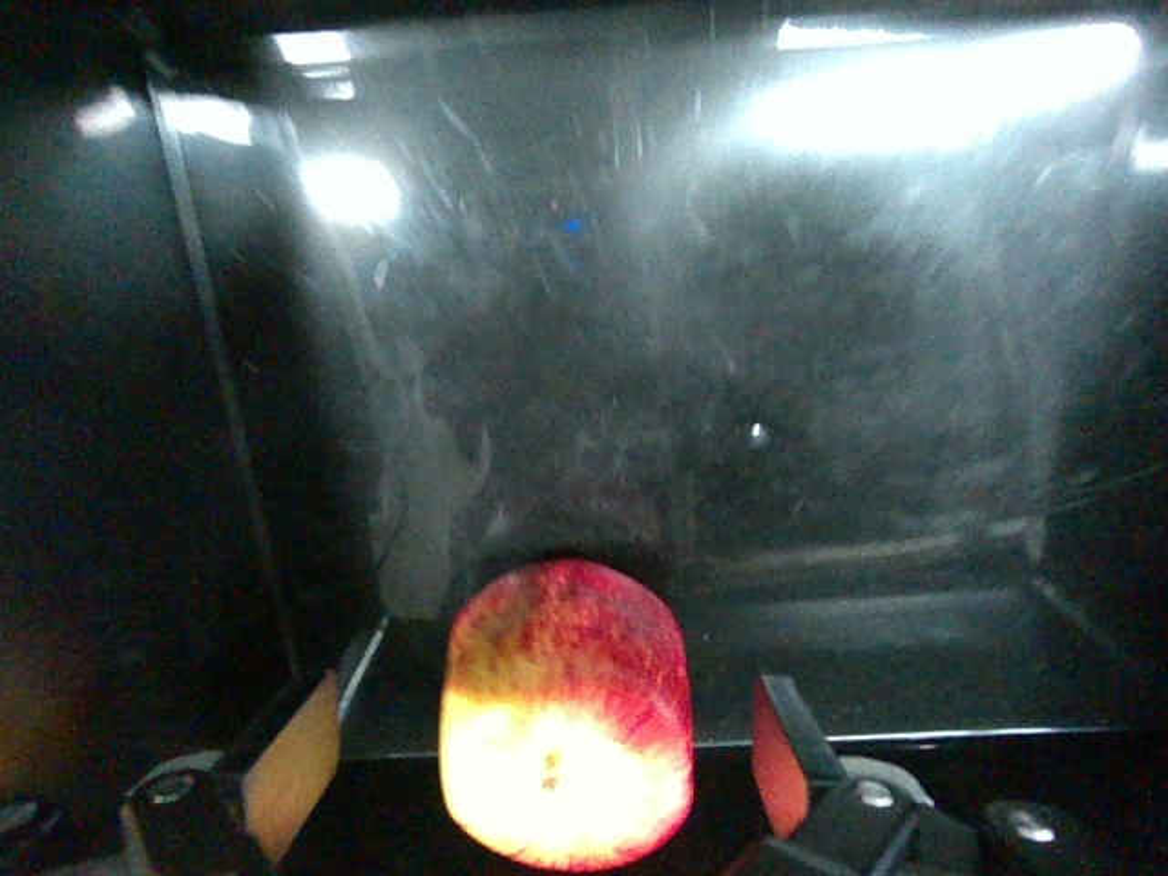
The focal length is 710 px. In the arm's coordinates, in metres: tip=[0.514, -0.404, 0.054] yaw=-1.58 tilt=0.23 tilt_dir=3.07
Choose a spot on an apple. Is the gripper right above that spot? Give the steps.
Apple: pixel (566, 730)
Where the gripper would land: (545, 713)
Gap right in the picture ≈ 0.005 m
Gap up in the picture ≈ 0.003 m
Picture right, in the arm's axes = (cos(yaw), sin(yaw)) = (cos(-1.58), sin(-1.58)) = (-0.009, -1.000)
Picture up, in the arm's axes = (-sin(yaw), cos(yaw)) = (1.000, -0.009)
Move = gap right × picture right + gap up × picture up = 0.005 × (-0.009, -1.000) + 0.003 × (1.000, -0.009) = (0.003, -0.005) m
New position = tip + move = (0.514, -0.404) + (0.003, -0.005) = (0.517, -0.409) m
Distance to move = √(0.003² + (-0.005)²) = 0.006 m
Lined up (within 0.02 m)? 0.006 < 0.02, so yes
